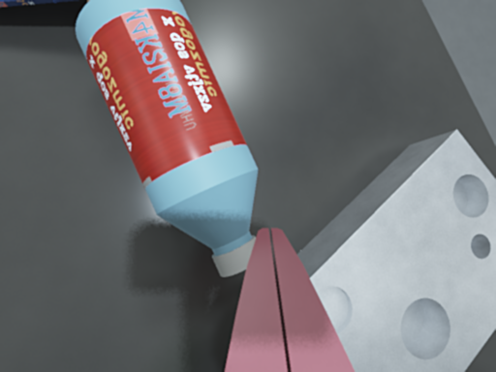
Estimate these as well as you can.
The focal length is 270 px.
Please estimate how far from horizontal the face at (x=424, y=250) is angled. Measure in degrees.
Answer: approx. 0°
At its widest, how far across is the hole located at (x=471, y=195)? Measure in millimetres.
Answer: approx. 32 mm
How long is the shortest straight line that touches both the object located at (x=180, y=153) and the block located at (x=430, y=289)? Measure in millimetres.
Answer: approx. 29 mm
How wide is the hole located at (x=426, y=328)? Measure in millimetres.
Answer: approx. 39 mm
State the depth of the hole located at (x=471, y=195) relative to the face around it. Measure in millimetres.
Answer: approx. 16 mm
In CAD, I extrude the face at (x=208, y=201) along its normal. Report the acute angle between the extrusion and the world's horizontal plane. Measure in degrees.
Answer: approx. 56°
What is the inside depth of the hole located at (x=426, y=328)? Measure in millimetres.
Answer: approx. 21 mm
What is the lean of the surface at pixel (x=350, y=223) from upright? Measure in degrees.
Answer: approx. 0°
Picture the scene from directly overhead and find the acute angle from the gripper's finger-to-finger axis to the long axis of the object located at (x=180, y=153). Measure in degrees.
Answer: approx. 66°
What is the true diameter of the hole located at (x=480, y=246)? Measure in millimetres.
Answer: approx. 18 mm
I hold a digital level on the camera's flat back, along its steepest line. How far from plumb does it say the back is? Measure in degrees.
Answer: approx. 77°
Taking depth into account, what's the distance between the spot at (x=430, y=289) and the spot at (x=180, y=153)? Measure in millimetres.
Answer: approx. 188 mm
